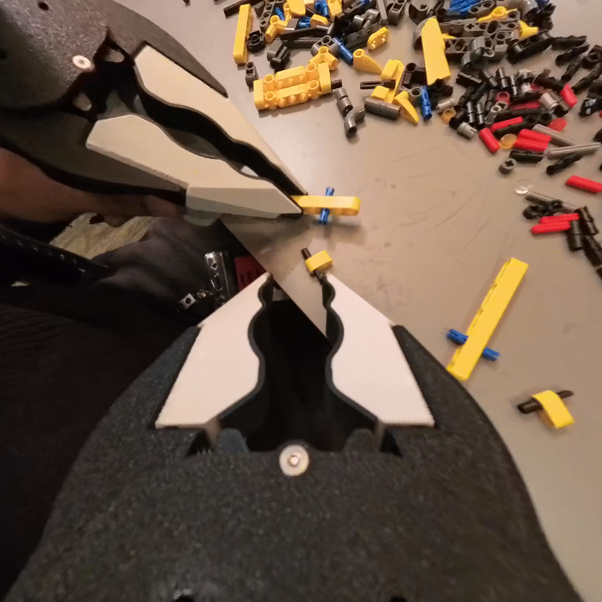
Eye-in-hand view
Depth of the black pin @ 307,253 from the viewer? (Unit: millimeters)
The depth is 159 mm.
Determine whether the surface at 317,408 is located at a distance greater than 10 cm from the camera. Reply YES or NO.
YES
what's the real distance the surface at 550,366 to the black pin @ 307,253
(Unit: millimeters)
Roughly 141 mm in a straight line.
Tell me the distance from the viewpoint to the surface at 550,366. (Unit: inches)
Roughly 5.0 in from the viewpoint.
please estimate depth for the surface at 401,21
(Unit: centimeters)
Estimated at 18.8 cm.
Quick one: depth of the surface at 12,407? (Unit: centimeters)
The depth is 11.7 cm.
